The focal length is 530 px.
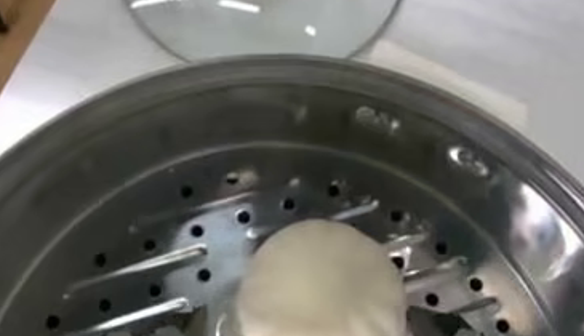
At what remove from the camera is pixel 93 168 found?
24.2 cm

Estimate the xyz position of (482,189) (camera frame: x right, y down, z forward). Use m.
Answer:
(0.089, 0.010, 0.245)

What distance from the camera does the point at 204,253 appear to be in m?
0.264

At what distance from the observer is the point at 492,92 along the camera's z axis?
0.483 meters

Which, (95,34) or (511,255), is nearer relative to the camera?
(511,255)

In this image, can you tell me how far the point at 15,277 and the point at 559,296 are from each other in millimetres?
251

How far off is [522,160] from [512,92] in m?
0.299

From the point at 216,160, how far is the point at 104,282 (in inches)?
3.30

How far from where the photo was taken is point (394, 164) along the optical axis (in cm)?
27.2

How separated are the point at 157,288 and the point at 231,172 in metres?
0.071

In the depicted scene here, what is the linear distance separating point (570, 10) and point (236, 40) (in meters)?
0.330

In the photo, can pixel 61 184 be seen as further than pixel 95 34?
No

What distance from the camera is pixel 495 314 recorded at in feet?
0.833

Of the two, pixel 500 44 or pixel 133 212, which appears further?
pixel 500 44

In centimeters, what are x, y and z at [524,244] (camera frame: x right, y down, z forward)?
(10.8, 3.6, 24.3)

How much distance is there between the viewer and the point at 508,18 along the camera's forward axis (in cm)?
51.6

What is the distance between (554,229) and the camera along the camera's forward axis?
22.0 centimetres

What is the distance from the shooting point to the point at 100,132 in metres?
0.216

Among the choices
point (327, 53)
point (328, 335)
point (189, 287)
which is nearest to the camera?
point (328, 335)

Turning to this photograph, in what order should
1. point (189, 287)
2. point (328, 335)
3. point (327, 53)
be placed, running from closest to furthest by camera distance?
point (328, 335) < point (189, 287) < point (327, 53)

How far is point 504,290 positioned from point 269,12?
1.127 ft

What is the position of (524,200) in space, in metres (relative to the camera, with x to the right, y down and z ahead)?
(0.100, 0.014, 0.227)

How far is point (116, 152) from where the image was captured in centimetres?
24.2
